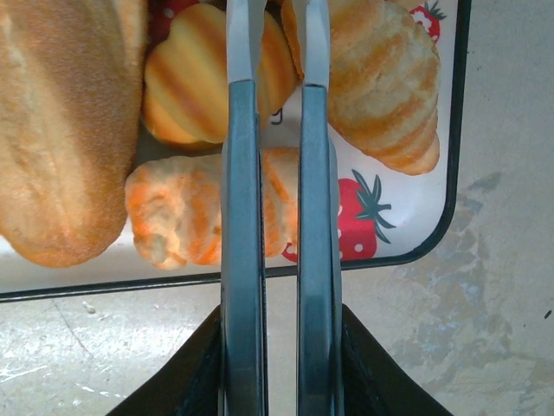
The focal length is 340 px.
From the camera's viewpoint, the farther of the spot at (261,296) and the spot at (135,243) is the spot at (135,243).
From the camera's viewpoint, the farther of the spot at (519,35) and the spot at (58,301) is the spot at (519,35).
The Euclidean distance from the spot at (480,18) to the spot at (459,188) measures 12.4 centimetres.
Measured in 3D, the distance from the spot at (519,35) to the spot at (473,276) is 19.1 centimetres.
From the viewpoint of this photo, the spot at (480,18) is 24.5 centimetres away.
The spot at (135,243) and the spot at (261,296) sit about 11.0 centimetres from each other.
